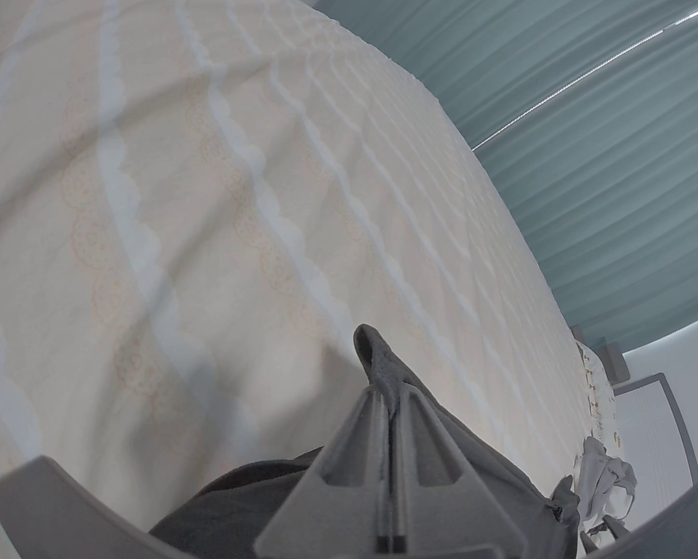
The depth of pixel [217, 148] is 132 mm.
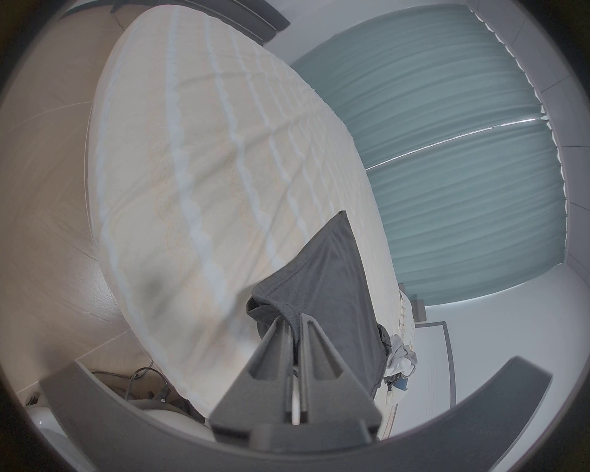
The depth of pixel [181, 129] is 117 mm.
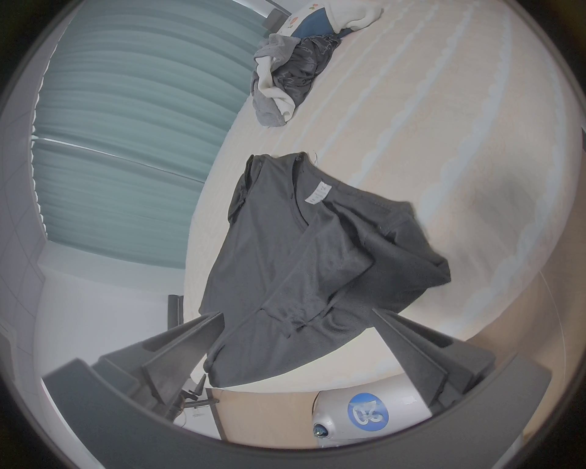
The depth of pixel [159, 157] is 1153 mm.
